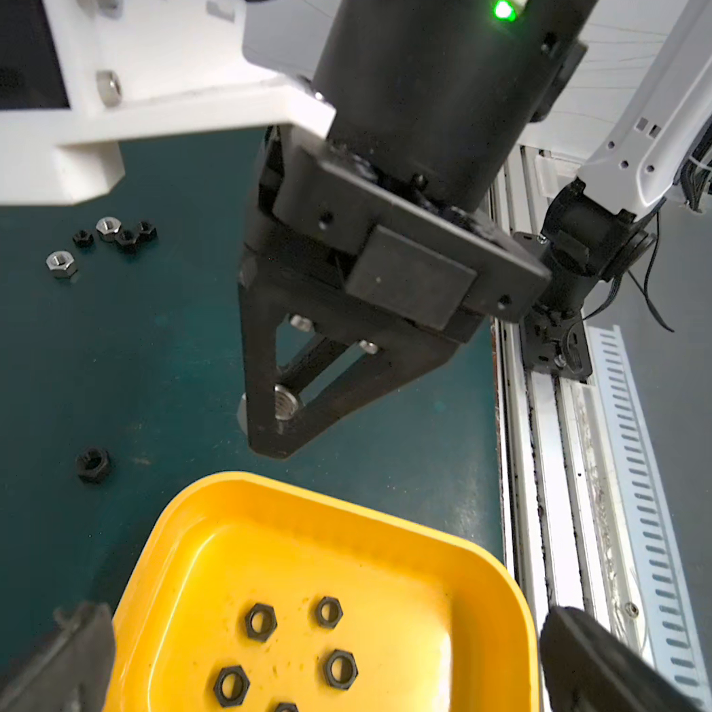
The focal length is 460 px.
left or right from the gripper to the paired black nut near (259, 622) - Left.
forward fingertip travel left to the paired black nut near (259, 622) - 5.8 in.
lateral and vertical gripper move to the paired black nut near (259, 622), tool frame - Left: 1.8 in; down: 7.9 in.
